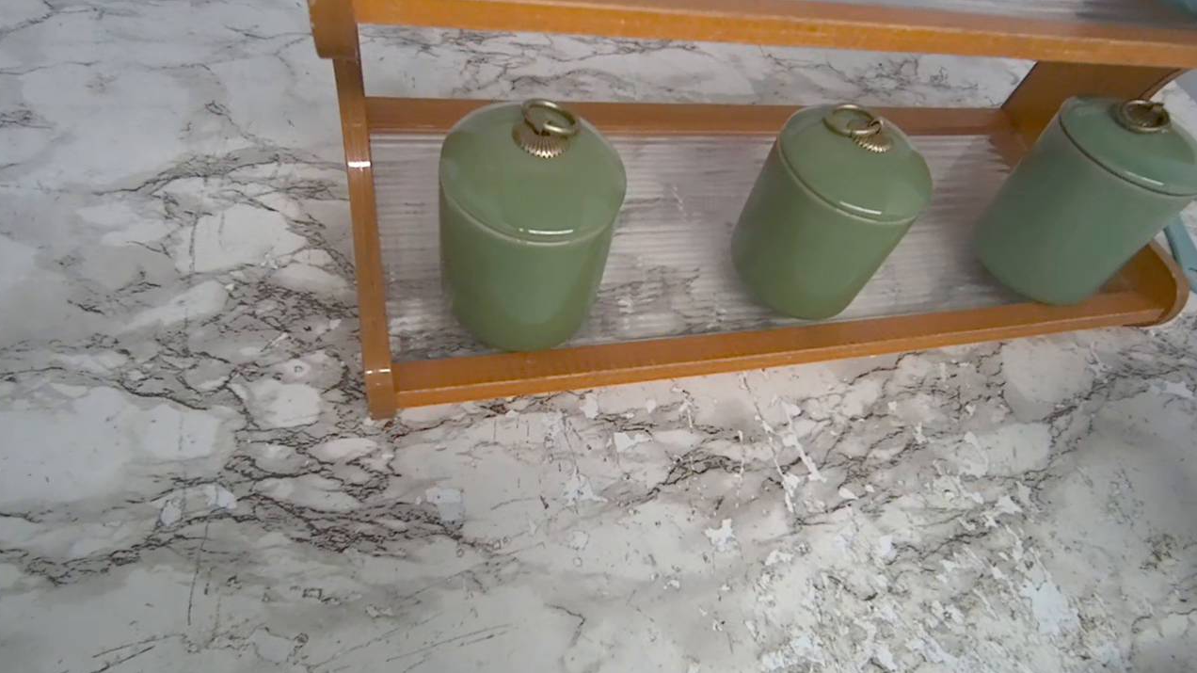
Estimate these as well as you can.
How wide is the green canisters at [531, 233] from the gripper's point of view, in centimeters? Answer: Close to 6.8 cm.
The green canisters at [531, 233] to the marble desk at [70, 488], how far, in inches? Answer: Estimated: 7.9 in.
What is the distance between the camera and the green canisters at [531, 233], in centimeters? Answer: It's 23.4 cm away.
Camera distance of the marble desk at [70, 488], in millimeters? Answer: The camera is 245 mm from the marble desk at [70, 488].
